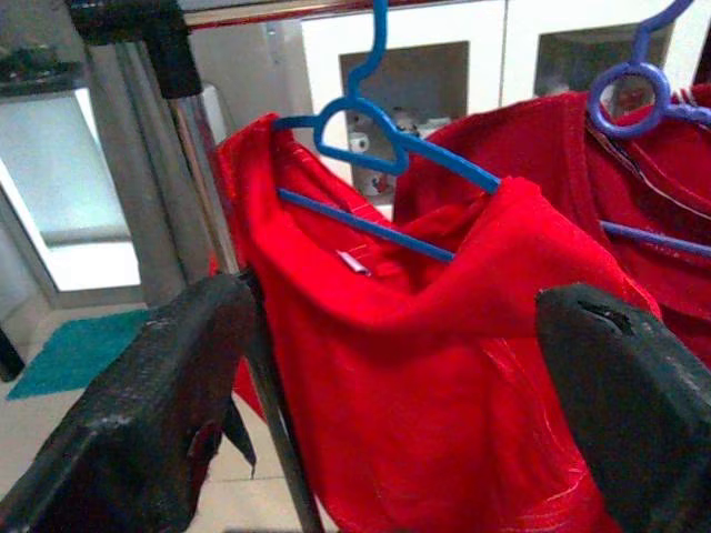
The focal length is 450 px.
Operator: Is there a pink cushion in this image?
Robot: no
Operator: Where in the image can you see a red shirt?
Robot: (444, 389)
